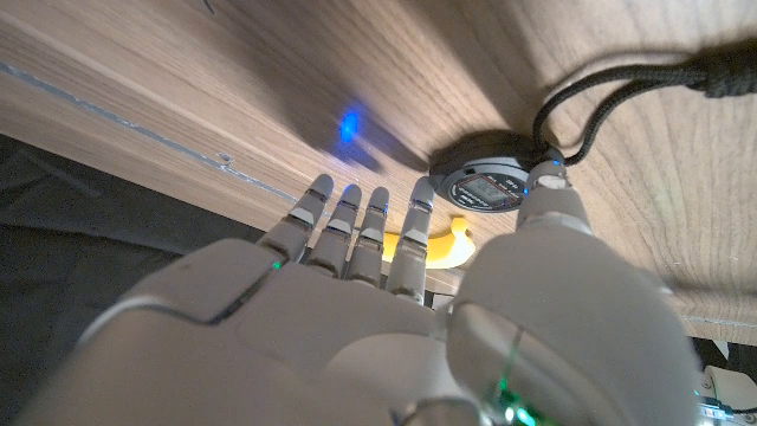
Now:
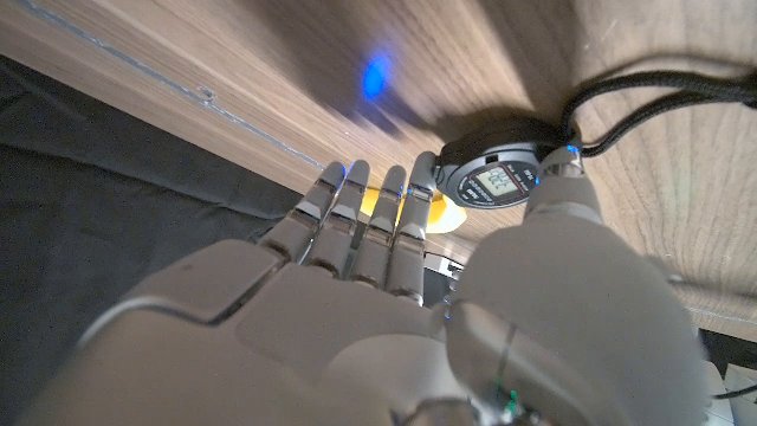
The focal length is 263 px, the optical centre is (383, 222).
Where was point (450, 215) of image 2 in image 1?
[458, 249]
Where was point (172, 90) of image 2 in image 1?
[190, 159]
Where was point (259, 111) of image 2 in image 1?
[273, 169]
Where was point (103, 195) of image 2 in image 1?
[113, 266]
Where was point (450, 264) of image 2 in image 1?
hidden
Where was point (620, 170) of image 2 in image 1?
[615, 185]
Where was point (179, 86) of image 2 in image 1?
[198, 155]
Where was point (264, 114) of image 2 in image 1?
[278, 171]
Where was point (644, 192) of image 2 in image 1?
[641, 203]
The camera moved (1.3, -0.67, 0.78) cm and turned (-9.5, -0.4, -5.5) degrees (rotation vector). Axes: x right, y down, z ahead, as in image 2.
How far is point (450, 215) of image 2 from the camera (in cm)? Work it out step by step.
In image 1: (458, 249)
Lens distortion: small
Without the rotation = (458, 249) rotated by (9.5, 0.4, 5.5) degrees = (459, 212)
Parallax in x = 459 - 450 = 9 px, too small to triangulate
Estimated depth: about 27.2 cm
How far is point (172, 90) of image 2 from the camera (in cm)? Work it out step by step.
In image 1: (190, 159)
Lens distortion: small, but non-square pixels can throw off triangulation
Estimated depth: about 25.1 cm
